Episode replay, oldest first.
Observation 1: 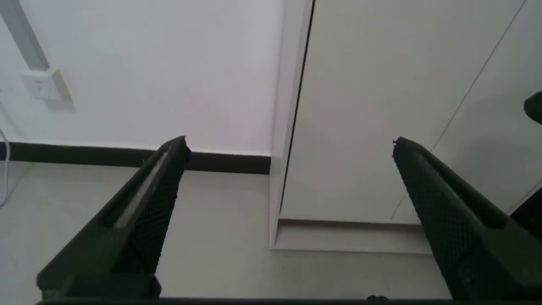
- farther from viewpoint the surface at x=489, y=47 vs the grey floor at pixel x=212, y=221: The grey floor at pixel x=212, y=221.
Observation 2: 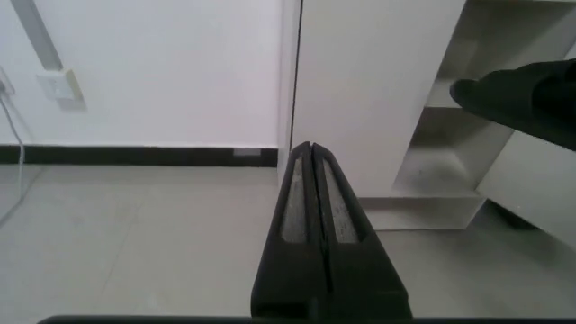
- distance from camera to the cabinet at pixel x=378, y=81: 54 cm.
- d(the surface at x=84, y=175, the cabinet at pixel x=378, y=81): 92 cm.
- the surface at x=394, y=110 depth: 59 cm.
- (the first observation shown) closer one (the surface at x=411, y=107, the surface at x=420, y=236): The surface at x=411, y=107.
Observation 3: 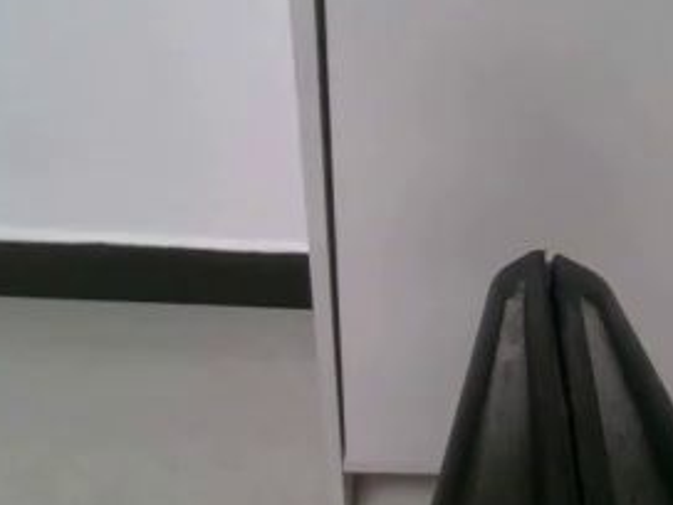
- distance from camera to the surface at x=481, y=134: 36 cm.
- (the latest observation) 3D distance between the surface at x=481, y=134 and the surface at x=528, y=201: 5 cm.
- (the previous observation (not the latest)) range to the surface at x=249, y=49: 77 cm.
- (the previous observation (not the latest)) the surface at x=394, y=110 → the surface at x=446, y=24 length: 17 cm.
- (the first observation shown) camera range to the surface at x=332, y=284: 67 cm.
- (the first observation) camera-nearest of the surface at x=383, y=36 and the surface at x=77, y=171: The surface at x=383, y=36.
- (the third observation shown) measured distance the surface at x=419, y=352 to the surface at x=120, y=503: 38 cm.
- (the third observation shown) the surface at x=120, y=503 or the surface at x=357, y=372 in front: The surface at x=357, y=372.
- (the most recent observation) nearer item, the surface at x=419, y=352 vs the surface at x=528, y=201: The surface at x=528, y=201.
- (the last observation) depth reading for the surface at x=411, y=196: 38 cm.
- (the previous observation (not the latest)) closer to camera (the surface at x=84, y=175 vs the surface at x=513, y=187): The surface at x=513, y=187.
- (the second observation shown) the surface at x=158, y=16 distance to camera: 72 cm.
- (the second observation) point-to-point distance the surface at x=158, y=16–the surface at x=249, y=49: 23 cm.
